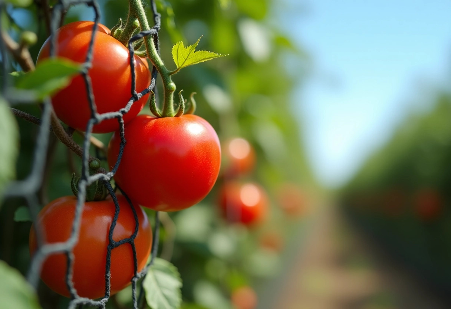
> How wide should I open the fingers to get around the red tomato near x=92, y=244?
Approximately 7.5 cm.
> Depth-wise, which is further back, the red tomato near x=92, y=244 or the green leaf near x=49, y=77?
The red tomato.
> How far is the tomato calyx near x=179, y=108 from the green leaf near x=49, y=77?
Approximately 12.5 cm.
